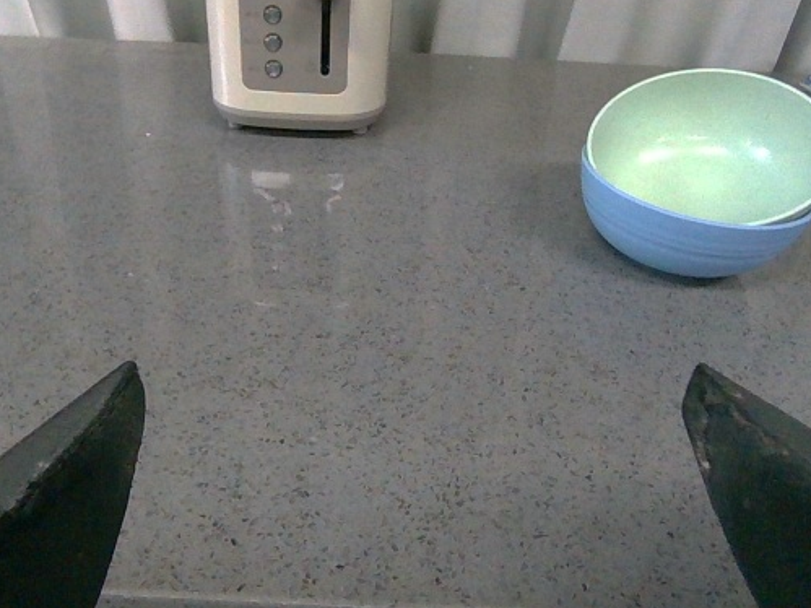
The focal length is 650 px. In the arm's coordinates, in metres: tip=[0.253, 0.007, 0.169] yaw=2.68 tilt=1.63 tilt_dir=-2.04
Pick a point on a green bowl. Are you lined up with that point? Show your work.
Green bowl: at (732, 147)
Going straight down, the gripper lands: below the picture
Error right in the picture ≈ 0.246 m
Error up in the picture ≈ 0.321 m
Picture right, in the arm's axes = (cos(yaw), sin(yaw)) = (cos(2.68), sin(2.68)) = (-0.895, 0.445)
Picture up, in the arm's axes = (-sin(yaw), cos(yaw)) = (-0.445, -0.895)
Move = error right · picture right + error up · picture up = 0.246 · (-0.895, 0.445) + 0.321 · (-0.445, -0.895) = (-0.363, -0.178) m
Goal = tip + move = (0.253, 0.007) + (-0.363, -0.178) = (-0.110, -0.171) m
Length of the move = √((-0.363)² + (-0.178)²) = 0.404 m
Lined up (within 0.02 m)? 0.404 ≥ 0.02, so no
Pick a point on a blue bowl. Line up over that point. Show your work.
Blue bowl: at (670, 241)
Going straight down, the gripper lands: below the picture
Error right in the picture ≈ 0.171 m
Error up in the picture ≈ 0.233 m
Picture right, in the arm's axes = (cos(yaw), sin(yaw)) = (cos(2.68), sin(2.68)) = (-0.895, 0.445)
Picture up, in the arm's axes = (-sin(yaw), cos(yaw)) = (-0.445, -0.895)
Move = error right · picture right + error up · picture up = 0.171 · (-0.895, 0.445) + 0.233 · (-0.445, -0.895) = (-0.257, -0.132) m
Goal = tip + move = (0.253, 0.007) + (-0.257, -0.132) = (-0.004, -0.125) m
Length of the move = √((-0.257)² + (-0.132)²) = 0.289 m
Lined up before moving (within 0.02 m)? 0.289 ≥ 0.02, so no
